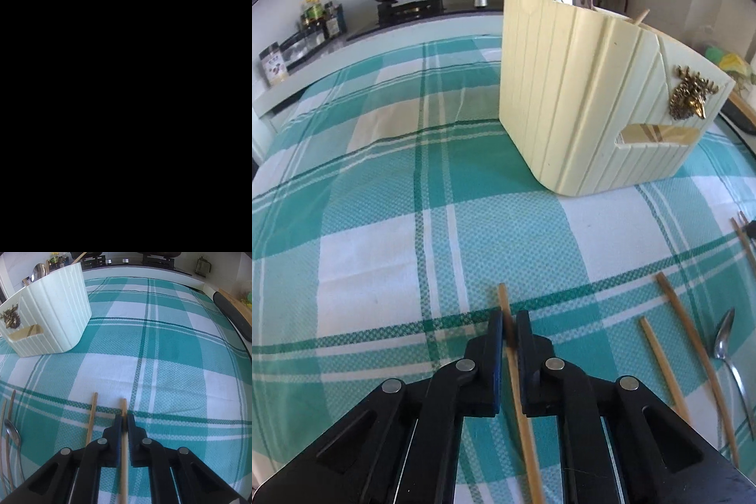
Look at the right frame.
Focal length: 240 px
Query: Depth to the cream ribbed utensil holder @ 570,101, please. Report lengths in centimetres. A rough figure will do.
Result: 10 centimetres
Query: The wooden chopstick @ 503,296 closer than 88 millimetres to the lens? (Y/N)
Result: N
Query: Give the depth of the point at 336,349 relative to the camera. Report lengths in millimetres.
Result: 110 millimetres
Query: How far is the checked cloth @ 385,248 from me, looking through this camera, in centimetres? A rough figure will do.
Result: 14 centimetres
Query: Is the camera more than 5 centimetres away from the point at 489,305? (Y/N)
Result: Y
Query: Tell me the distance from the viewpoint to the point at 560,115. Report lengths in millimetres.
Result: 113 millimetres
